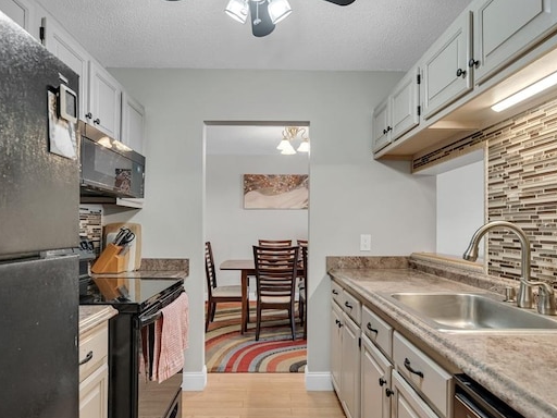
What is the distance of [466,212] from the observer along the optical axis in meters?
3.16

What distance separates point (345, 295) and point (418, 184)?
111 cm

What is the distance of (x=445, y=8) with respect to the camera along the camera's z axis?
73.4 inches

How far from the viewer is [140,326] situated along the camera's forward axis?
1.48 m

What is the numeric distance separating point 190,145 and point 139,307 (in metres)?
1.46

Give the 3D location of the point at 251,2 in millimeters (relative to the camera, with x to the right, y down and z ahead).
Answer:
(-121, -941, 1621)

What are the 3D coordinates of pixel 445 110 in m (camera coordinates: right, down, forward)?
(0.74, -0.44, 1.56)

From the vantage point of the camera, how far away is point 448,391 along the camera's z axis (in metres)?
0.90

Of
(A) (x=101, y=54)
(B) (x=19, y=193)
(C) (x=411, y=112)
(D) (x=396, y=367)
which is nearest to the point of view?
(B) (x=19, y=193)

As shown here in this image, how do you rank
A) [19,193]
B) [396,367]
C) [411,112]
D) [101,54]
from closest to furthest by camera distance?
[19,193] → [396,367] → [411,112] → [101,54]

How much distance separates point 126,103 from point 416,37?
6.18ft

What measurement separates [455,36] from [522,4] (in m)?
0.41

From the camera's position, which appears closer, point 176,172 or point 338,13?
point 338,13

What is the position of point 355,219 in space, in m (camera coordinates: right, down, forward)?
(0.58, 0.08, 2.64)

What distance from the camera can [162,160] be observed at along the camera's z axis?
2621 millimetres

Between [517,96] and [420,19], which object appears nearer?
[517,96]

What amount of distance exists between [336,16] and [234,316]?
3.56 metres

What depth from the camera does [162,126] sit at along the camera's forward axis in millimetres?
2631

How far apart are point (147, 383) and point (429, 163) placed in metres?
2.11

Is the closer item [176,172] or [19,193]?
[19,193]

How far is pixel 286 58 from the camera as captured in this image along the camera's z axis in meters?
2.45

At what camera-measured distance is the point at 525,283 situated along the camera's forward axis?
1311 millimetres

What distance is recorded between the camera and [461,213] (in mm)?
3183
